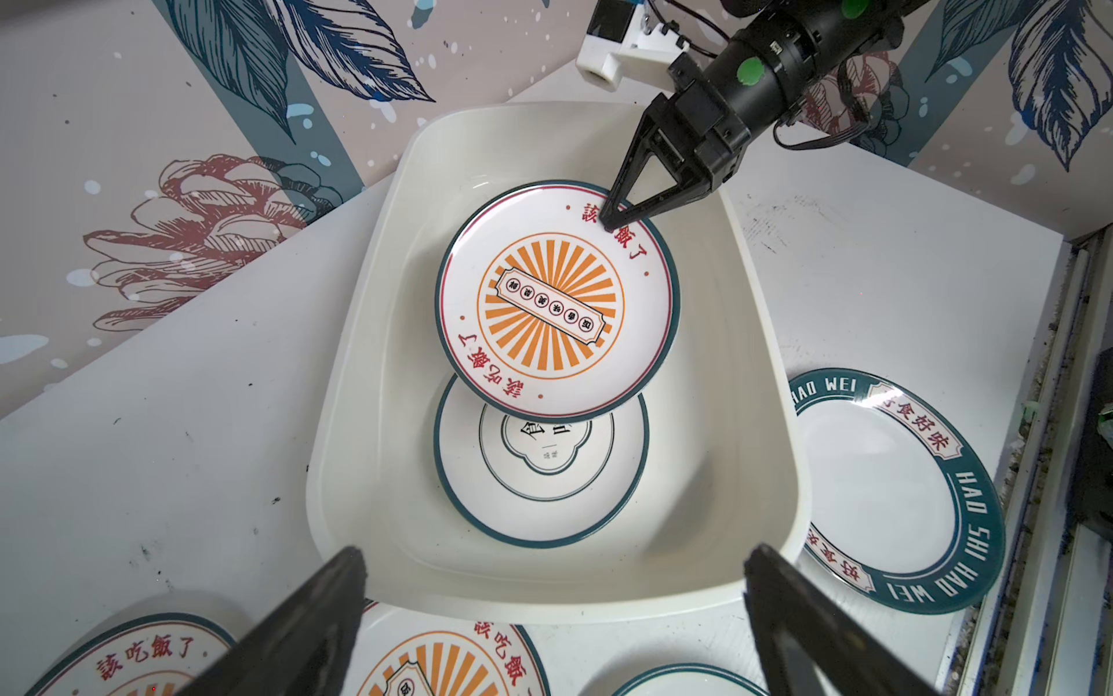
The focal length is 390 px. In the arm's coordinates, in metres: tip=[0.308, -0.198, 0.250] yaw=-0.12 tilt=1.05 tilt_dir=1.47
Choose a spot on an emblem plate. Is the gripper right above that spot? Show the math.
Emblem plate: at (542, 477)
Where the gripper would land: (557, 596)
Error right in the image ≈ -0.013 m
Error up in the image ≈ 0.082 m
Image right, in the arm's axes = (cos(yaw), sin(yaw)) = (cos(-0.12), sin(-0.12)) = (0.993, -0.120)
Image up, in the arm's axes = (-sin(yaw), cos(yaw)) = (0.120, 0.993)
Move = error right × image right + error up × image up = -0.013 × (0.993, -0.120) + 0.082 × (0.120, 0.993) = (-0.003, 0.083) m
New position = tip + move = (0.308, -0.198) + (-0.003, 0.083) = (0.305, -0.115) m
Length of the move = √((-0.003)² + 0.083²) = 0.083 m
Lined up (within 0.02 m)? 0.083 ≥ 0.02, so no
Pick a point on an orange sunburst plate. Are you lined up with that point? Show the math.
Orange sunburst plate: at (557, 300)
Where the gripper would land: (557, 596)
Error right in the image ≈ 0.002 m
Error up in the image ≈ 0.178 m
Image right, in the arm's axes = (cos(yaw), sin(yaw)) = (cos(-0.12), sin(-0.12)) = (0.993, -0.120)
Image up, in the arm's axes = (-sin(yaw), cos(yaw)) = (0.120, 0.993)
Move = error right × image right + error up × image up = 0.002 × (0.993, -0.120) + 0.178 × (0.120, 0.993) = (0.023, 0.177) m
New position = tip + move = (0.308, -0.198) + (0.023, 0.177) = (0.331, -0.021) m
Length of the move = √(0.023² + 0.177²) = 0.178 m
Lined up (within 0.02 m)? 0.178 ≥ 0.02, so no
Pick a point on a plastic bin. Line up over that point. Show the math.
Plastic bin: at (374, 373)
Where the gripper would land: (557, 596)
Error right in the image ≈ -0.152 m
Error up in the image ≈ 0.150 m
Image right, in the arm's axes = (cos(yaw), sin(yaw)) = (cos(-0.12), sin(-0.12)) = (0.993, -0.120)
Image up, in the arm's axes = (-sin(yaw), cos(yaw)) = (0.120, 0.993)
Move = error right × image right + error up × image up = -0.152 × (0.993, -0.120) + 0.150 × (0.120, 0.993) = (-0.133, 0.167) m
New position = tip + move = (0.308, -0.198) + (-0.133, 0.167) = (0.175, -0.031) m
Length of the move = √((-0.133)² + 0.167²) = 0.213 m
Lined up already (within 0.02 m)? 0.213 ≥ 0.02, so no
